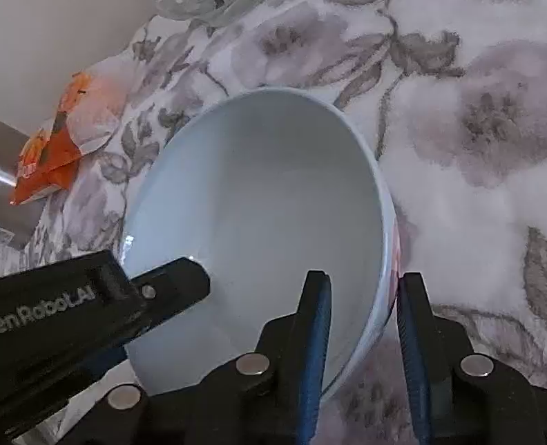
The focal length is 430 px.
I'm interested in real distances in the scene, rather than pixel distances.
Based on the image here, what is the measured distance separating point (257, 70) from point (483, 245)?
0.164 metres

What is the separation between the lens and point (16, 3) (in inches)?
14.43

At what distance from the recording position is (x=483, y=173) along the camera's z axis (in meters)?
0.135

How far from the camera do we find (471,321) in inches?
4.92

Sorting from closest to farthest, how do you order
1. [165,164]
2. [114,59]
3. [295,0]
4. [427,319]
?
[427,319]
[165,164]
[295,0]
[114,59]

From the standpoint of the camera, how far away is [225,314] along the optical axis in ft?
0.544

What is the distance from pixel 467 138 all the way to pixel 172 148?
114mm

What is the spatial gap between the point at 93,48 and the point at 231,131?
379 mm

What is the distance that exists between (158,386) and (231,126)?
98 millimetres

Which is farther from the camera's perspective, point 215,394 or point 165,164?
point 165,164

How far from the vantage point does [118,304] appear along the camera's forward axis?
0.356 feet

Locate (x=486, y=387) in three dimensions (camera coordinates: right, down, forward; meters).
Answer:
(0.036, 0.031, 0.065)

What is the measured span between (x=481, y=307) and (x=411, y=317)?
0.049 meters

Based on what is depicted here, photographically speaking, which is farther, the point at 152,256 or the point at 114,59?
the point at 114,59

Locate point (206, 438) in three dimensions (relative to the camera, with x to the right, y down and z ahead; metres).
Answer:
(-0.012, 0.035, 0.063)

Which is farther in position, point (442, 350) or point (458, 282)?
point (458, 282)

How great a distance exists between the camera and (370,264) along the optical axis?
130mm

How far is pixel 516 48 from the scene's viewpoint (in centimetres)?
13.7

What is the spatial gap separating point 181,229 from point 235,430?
0.391 ft

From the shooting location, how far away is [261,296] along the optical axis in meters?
0.161

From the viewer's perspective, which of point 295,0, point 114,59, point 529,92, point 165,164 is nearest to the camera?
point 529,92

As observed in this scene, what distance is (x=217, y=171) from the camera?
169mm

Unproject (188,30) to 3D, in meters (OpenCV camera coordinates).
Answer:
(-0.075, -0.153, 0.320)
